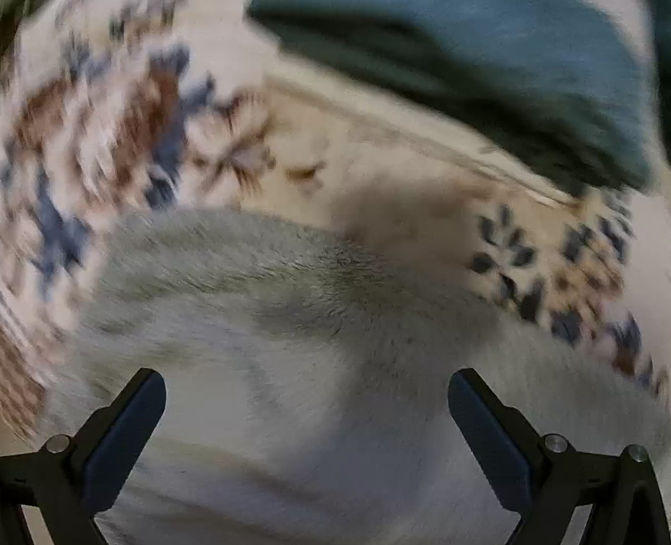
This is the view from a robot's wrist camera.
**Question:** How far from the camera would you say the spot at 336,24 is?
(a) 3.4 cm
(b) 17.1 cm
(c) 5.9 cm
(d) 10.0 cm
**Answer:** b

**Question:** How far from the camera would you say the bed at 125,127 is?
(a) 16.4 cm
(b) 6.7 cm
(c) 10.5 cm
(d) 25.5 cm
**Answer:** d

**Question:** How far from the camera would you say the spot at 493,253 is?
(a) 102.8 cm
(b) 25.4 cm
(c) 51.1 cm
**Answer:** b

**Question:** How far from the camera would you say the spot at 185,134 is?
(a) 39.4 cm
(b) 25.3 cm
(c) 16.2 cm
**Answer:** b

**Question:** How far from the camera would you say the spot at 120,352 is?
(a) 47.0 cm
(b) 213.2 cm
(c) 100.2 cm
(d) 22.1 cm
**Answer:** d

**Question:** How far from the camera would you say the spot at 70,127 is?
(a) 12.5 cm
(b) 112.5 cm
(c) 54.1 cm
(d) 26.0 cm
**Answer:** d

